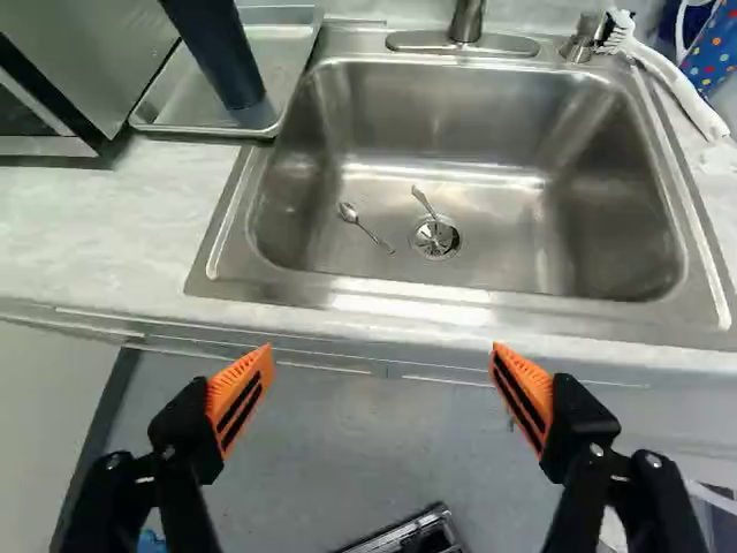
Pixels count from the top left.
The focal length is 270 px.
Can you tell how much farther the camera is from point (517, 288) than from point (123, 319)?
A. 106 mm B. 376 mm C. 200 mm
-> C.
For this image, determine the depth of point (409, 202).
A. 392 mm B. 602 mm
-> B.
Need depth of point (417, 409) from the camera.
A. 2699 mm B. 1031 mm C. 1669 mm
-> B.
Now find how far point (409, 202) is from point (123, 319).
A. 884 mm B. 303 mm C. 177 mm D. 517 mm
-> D.
Guess how far point (279, 88) is from the lens.
A. 836 mm B. 425 mm C. 3240 mm D. 1646 mm
-> B.
